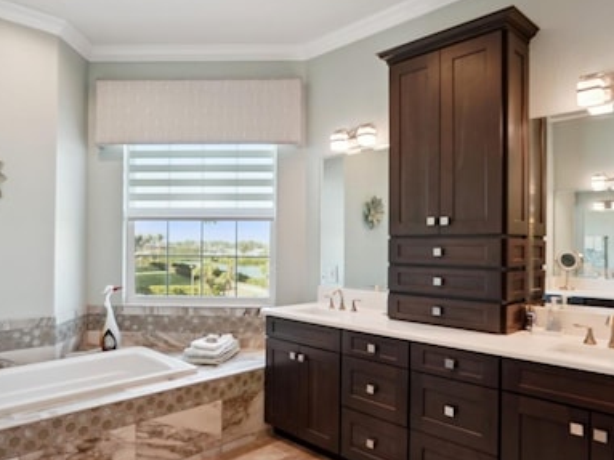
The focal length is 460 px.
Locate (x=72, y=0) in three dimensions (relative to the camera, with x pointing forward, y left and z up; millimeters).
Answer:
(2859, 1503, 1462)

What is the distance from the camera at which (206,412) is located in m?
2.70

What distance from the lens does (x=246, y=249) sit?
3731 millimetres

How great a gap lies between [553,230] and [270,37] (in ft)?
7.68

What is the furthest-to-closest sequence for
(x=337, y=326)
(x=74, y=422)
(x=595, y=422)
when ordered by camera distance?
(x=337, y=326) > (x=74, y=422) > (x=595, y=422)

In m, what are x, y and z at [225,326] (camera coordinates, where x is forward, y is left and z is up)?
(3.60, 0.66, -0.77)

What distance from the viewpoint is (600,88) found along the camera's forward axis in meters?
2.32

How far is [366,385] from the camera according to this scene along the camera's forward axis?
253 centimetres

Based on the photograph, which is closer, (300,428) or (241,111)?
(300,428)

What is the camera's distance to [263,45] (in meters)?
3.60

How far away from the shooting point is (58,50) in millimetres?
3144

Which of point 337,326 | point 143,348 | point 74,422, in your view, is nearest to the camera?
point 74,422

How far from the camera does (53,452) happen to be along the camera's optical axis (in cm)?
211

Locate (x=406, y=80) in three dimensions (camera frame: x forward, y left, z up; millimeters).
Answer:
(2742, -564, 861)

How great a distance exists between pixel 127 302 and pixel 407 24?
9.49 ft

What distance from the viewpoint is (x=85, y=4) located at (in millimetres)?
2907

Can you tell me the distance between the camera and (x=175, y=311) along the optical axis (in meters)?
3.57

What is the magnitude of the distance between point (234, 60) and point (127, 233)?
1.63 meters

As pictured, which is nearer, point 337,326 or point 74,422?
point 74,422

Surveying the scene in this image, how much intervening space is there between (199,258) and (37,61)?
1.82 meters

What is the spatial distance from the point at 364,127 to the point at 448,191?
91cm

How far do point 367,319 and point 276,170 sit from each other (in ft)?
4.98

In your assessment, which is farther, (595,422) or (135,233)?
(135,233)
